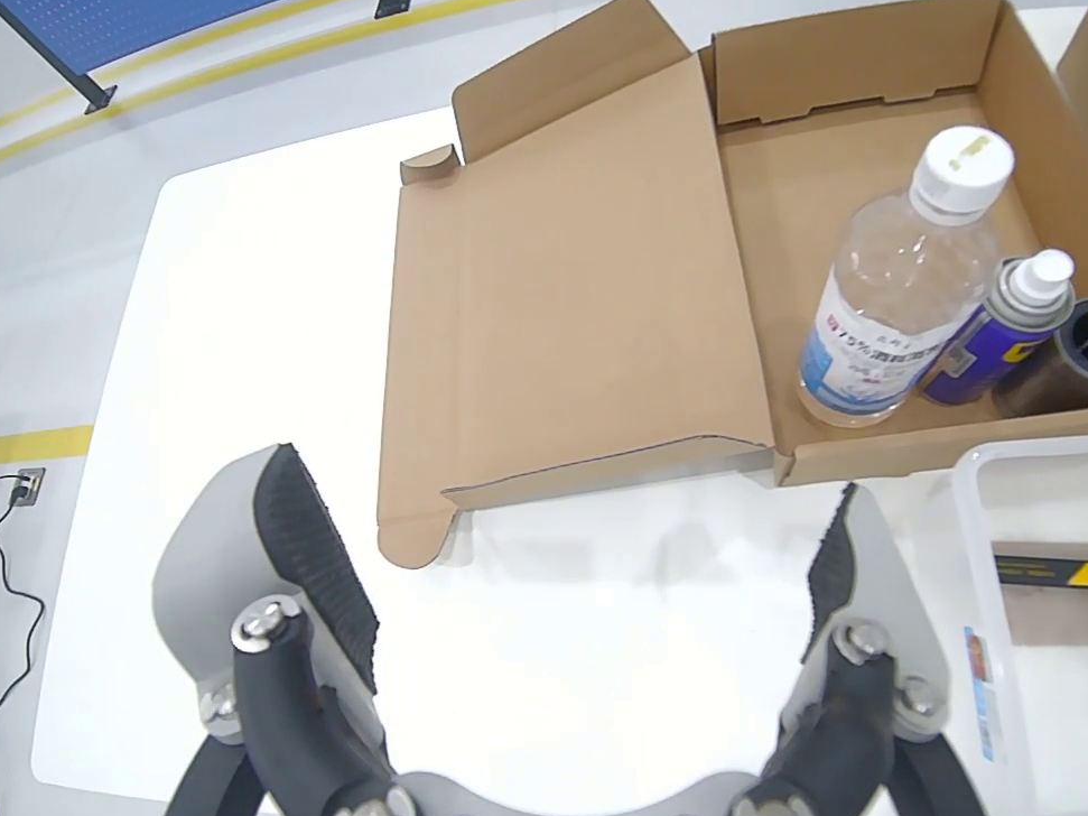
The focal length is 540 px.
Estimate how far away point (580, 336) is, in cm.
35.8
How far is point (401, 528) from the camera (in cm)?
36.7
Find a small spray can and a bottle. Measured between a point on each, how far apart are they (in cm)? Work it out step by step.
Small spray can: pixel (1032, 296), depth ≈ 24.2 cm
Bottle: pixel (918, 255), depth ≈ 21.1 cm
Offset across the image ≈ 7.6 cm
Depth offset = 24.2 − 21.1 = 3.1 cm
Total distance = √(offset across the image² + depth offset²) = √(7.6² + 3.1²) = 8.2 cm
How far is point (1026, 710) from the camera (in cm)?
28.2
